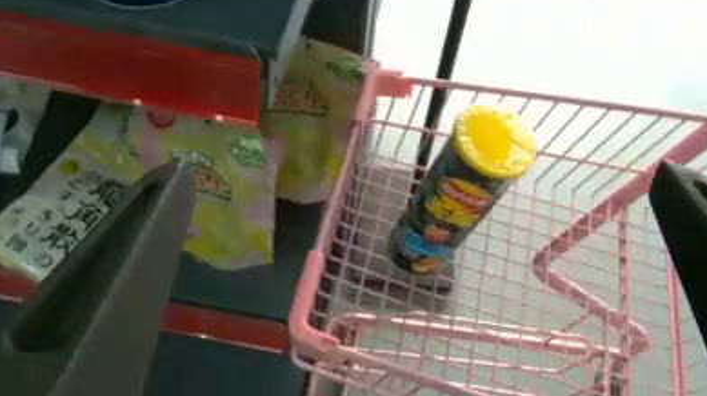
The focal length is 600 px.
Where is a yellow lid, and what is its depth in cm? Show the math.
Position in the image: (495, 138)
Edge pixels: (455, 133), (535, 153)
Apparent span = sqrt((535 - 455)^2 + (153 - 133)^2) = 82 px
True span: about 6.9 cm
Distance from the camera = focal length * true span / apparent span = 600 * 6.9 / 82 = 50.5 cm
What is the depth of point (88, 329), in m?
0.078
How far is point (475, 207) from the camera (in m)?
0.513
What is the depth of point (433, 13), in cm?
178.7
